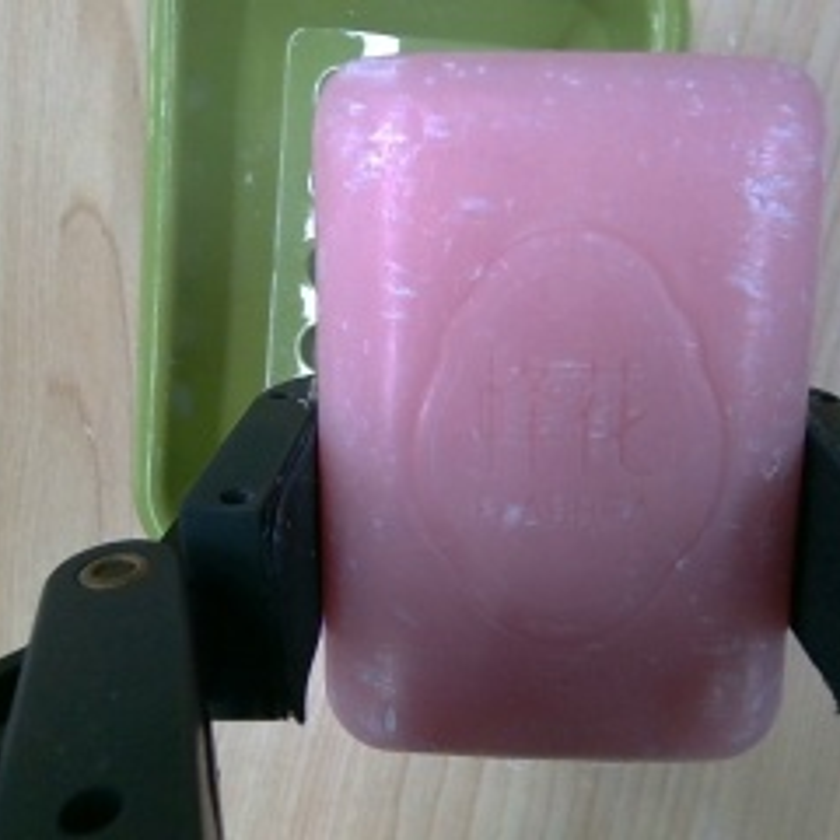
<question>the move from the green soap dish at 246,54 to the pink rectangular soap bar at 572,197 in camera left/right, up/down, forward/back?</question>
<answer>right: 5.2 centimetres, down: 5.3 centimetres, back: 8.2 centimetres</answer>
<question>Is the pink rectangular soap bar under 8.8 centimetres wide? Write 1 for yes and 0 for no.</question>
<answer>1</answer>
